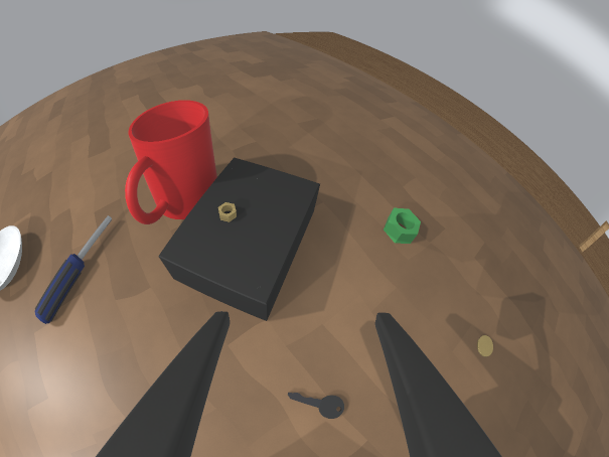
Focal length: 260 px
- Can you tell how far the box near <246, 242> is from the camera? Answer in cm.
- 18.5 cm
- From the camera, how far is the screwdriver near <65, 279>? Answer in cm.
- 16.3 cm
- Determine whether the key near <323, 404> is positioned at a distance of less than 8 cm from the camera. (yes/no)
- no
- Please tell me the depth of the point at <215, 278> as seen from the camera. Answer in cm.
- 16.5 cm
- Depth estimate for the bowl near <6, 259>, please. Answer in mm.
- 163 mm
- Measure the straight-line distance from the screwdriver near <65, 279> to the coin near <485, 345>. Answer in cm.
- 39.5 cm
